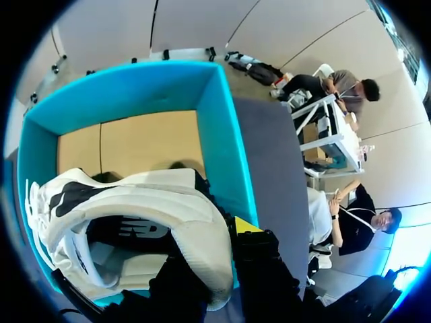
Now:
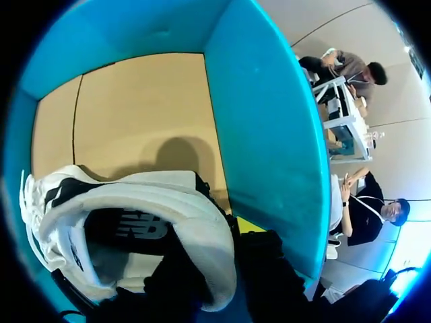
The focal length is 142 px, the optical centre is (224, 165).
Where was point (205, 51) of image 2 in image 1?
[197, 108]
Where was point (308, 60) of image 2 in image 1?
[300, 79]
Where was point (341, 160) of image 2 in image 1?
[333, 174]
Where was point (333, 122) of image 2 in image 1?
[322, 141]
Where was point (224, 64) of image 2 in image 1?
[208, 131]
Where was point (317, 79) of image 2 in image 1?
[309, 96]
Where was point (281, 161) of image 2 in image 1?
[235, 204]
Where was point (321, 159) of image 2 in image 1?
[250, 208]
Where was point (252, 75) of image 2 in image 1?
[223, 151]
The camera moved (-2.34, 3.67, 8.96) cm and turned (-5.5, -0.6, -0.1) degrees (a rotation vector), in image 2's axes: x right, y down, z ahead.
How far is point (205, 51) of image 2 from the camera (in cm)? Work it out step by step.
Match in image 1: (197, 108)
Lens distortion: too large to triangulate
Depth ≈ 16.9 cm
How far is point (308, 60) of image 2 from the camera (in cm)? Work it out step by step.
Match in image 1: (300, 79)
Lens distortion: too large to triangulate
Depth ≈ 94.8 cm
